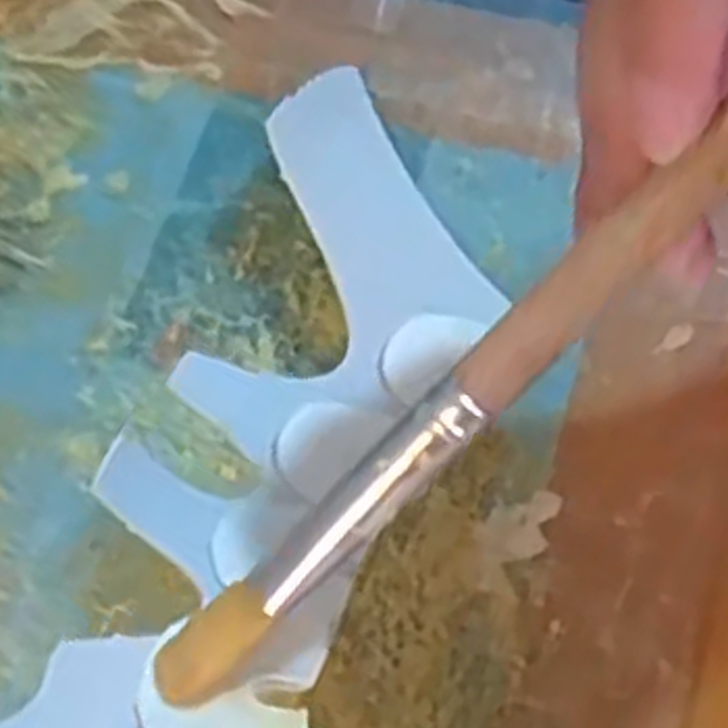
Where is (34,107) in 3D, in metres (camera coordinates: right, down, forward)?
(-0.093, -0.072, 0.330)

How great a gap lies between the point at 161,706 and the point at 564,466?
5.63 inches

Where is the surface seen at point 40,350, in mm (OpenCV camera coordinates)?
(-85, -3, 314)

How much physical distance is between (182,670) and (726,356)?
0.590ft

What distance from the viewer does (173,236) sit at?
1.062 ft

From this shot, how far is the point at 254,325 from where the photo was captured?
317 mm

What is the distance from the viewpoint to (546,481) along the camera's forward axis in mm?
308

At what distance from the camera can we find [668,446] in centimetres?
31.3

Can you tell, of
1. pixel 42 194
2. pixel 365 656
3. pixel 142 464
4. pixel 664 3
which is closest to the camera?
pixel 664 3

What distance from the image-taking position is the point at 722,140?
178 millimetres

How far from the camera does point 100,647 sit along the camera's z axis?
0.20 m

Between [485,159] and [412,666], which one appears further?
[485,159]

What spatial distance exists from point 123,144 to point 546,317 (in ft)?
0.60

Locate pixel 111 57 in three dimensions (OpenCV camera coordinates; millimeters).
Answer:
(-71, -87, 334)

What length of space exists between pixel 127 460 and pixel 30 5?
180 mm

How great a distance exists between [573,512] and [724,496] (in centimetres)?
3.9

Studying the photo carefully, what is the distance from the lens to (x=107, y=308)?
1.039 ft

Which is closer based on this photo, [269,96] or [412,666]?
[412,666]

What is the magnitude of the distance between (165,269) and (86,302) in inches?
0.90

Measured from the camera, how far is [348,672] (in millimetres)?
292

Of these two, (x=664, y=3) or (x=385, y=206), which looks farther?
(x=385, y=206)

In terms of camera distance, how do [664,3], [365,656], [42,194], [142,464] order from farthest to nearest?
[42,194]
[365,656]
[142,464]
[664,3]

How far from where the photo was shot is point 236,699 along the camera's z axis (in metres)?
0.20
